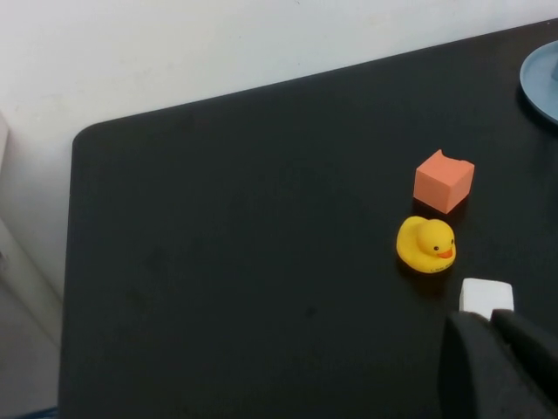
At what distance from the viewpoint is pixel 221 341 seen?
0.426m

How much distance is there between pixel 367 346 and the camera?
1.351 ft

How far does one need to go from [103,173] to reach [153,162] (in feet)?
0.183

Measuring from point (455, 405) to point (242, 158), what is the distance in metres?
0.498

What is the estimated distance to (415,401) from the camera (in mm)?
377

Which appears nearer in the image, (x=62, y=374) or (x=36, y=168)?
(x=62, y=374)

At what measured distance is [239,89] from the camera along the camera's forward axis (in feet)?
2.211

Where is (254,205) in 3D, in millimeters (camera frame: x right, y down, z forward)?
(-27, -9, 531)

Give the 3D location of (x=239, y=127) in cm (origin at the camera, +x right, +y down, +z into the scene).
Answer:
(-4.9, -10.2, 62.5)

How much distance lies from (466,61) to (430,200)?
10.70 inches

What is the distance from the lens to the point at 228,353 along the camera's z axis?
16.44 inches

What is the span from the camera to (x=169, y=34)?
60.5 cm

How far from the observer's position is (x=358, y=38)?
666mm

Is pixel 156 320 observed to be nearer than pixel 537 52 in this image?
Yes

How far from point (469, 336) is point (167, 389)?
13.46 inches

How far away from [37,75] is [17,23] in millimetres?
61

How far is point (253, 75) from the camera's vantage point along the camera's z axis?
0.665 metres

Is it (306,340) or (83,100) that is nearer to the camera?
(306,340)

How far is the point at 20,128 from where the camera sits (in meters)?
0.638

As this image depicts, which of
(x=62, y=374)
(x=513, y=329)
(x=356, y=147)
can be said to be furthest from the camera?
(x=356, y=147)

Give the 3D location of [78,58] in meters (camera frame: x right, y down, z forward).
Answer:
(-0.227, -0.175, 0.598)

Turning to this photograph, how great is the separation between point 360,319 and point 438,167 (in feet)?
0.539

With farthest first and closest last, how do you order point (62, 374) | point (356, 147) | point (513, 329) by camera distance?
point (356, 147), point (62, 374), point (513, 329)
